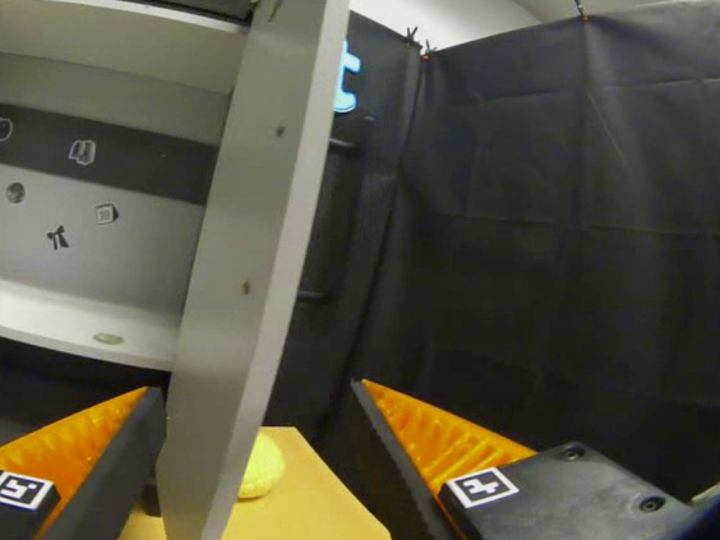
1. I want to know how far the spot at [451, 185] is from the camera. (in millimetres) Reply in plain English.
The depth of the spot at [451, 185] is 1133 millimeters.
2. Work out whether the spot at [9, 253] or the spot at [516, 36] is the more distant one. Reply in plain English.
Of the spot at [9, 253] and the spot at [516, 36], the one with the larger depth is the spot at [516, 36].
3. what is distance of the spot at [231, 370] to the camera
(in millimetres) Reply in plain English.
Looking through the camera, the spot at [231, 370] is about 216 millimeters away.
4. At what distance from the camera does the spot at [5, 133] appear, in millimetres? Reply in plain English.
From the lens, the spot at [5, 133] is about 440 millimeters away.
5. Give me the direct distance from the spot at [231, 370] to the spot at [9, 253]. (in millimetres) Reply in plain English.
The real-world distance between the spot at [231, 370] and the spot at [9, 253] is approximately 571 millimeters.
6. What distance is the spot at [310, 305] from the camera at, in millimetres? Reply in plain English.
The range from the camera to the spot at [310, 305] is 1111 millimeters.
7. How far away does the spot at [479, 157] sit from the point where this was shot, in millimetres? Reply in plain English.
In this image, the depth of the spot at [479, 157] is roughly 1083 millimeters.
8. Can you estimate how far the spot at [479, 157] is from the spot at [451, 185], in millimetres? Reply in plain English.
The direct distance between the spot at [451, 185] and the spot at [479, 157] works out to 123 millimeters.
